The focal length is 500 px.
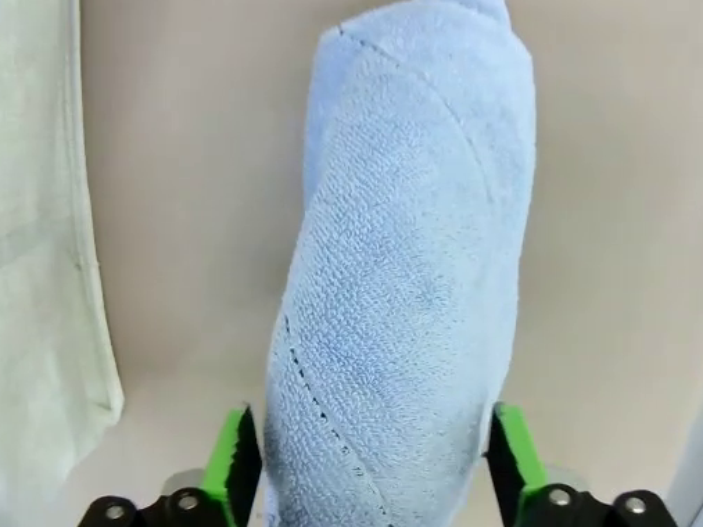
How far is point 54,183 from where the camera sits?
208mm

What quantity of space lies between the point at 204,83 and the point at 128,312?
0.421 ft

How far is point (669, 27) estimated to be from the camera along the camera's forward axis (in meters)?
0.19

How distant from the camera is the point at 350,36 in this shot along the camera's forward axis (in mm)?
149

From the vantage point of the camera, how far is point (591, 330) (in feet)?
0.79

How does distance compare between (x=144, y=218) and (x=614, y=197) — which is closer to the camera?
(x=614, y=197)

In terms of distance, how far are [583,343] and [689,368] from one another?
77mm

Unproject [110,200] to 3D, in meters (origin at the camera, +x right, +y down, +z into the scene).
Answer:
(-0.125, -0.033, 0.240)

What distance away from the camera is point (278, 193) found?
0.23 meters

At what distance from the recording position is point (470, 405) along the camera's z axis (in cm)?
12.6

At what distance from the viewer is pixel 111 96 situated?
224mm

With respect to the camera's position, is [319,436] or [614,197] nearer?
[319,436]

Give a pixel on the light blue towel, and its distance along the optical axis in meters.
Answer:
(405, 268), 0.125 meters

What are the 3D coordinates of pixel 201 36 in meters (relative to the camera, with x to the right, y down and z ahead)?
(-0.071, -0.106, 0.213)

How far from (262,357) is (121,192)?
0.11 meters

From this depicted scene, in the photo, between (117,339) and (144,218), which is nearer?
(144,218)

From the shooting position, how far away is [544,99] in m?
0.21

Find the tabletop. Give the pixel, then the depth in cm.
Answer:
[198,142], 22.8 cm

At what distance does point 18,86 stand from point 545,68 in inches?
9.12
